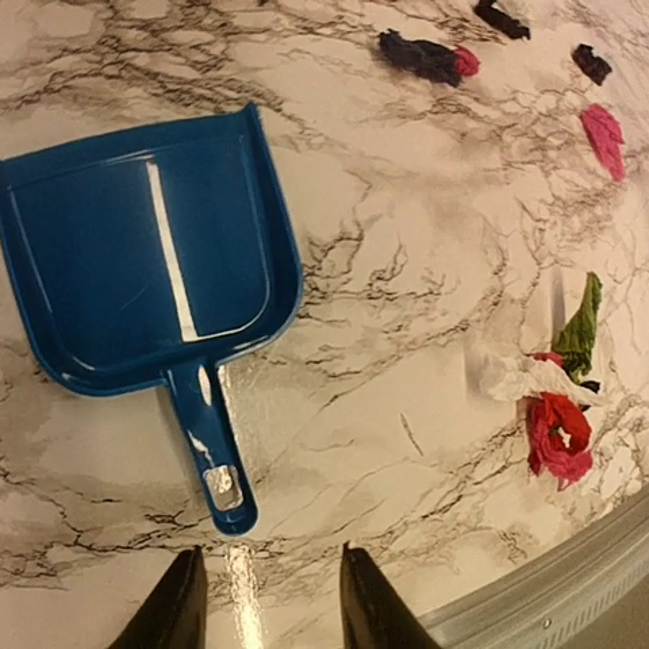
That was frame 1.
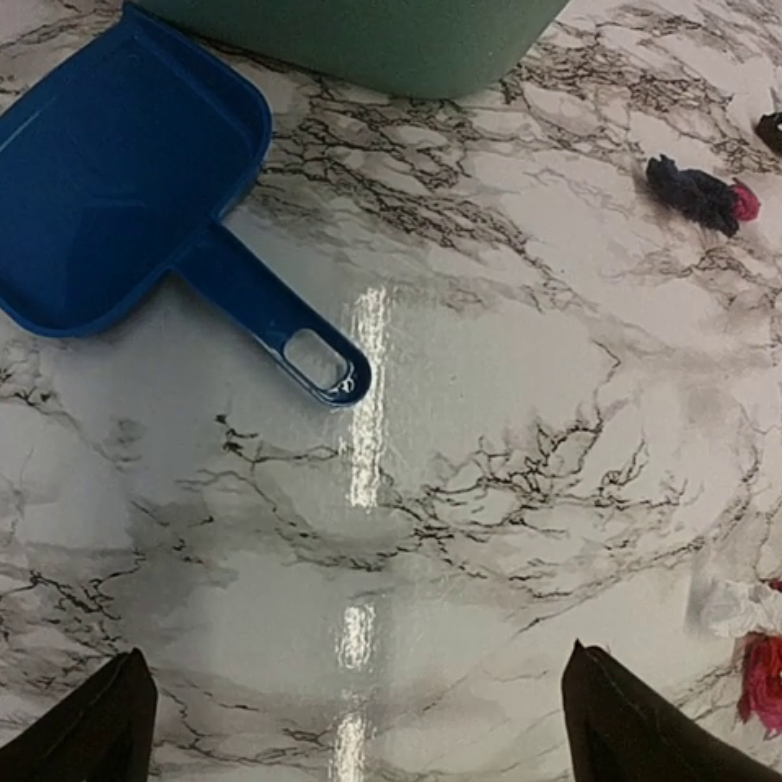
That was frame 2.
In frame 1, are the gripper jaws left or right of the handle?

right

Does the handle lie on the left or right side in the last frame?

left

